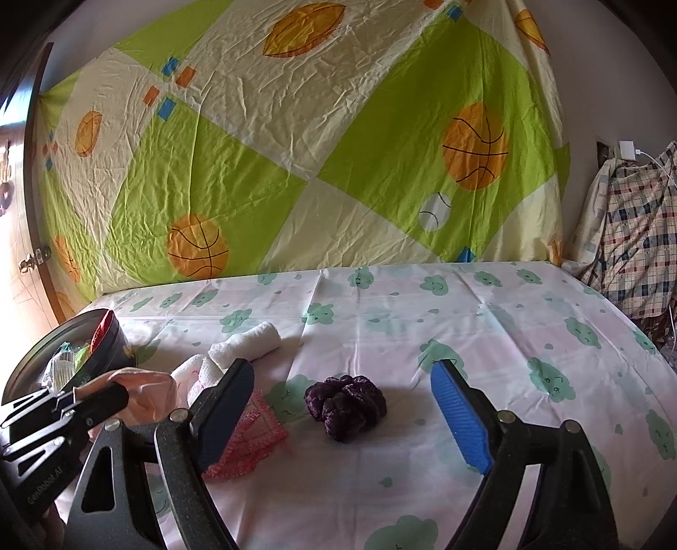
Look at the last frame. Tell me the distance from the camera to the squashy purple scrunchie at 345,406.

Estimated at 16.6 cm.

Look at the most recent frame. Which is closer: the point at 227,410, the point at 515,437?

That's the point at 515,437.

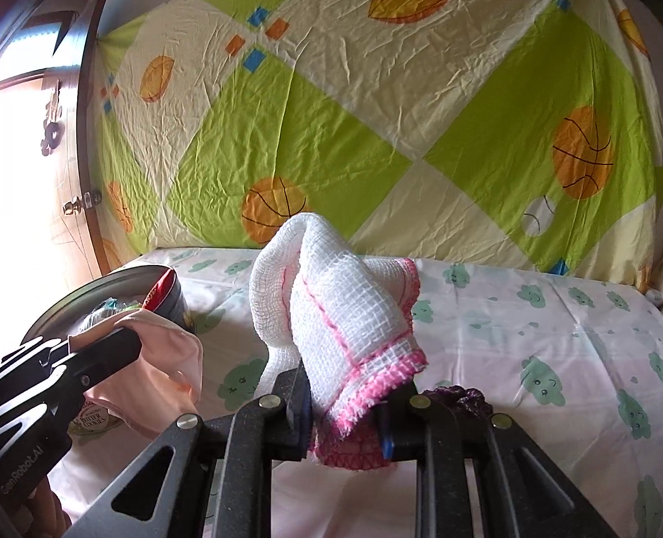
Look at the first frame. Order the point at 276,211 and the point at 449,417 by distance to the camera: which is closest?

It's the point at 449,417.

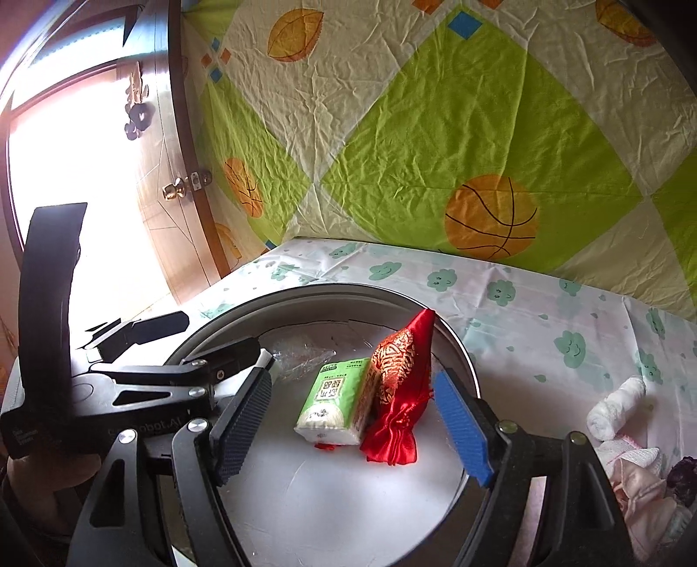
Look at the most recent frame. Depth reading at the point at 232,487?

That's 15.7 cm.

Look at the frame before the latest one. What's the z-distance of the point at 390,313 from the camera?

Maybe 7.1 cm.

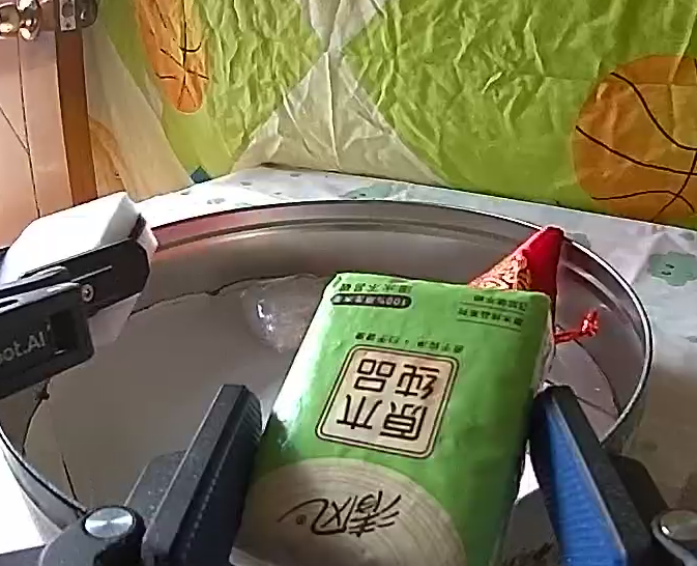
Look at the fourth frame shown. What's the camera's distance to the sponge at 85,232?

The depth is 21.0 cm.

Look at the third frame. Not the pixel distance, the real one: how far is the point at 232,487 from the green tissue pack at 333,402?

Estimated: 11.3 cm.

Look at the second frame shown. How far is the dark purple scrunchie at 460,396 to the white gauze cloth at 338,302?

13.9 cm

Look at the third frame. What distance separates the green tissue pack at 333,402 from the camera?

Roughly 18.1 cm.

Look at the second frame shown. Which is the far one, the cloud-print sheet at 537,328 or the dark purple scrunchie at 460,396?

The cloud-print sheet is deeper.

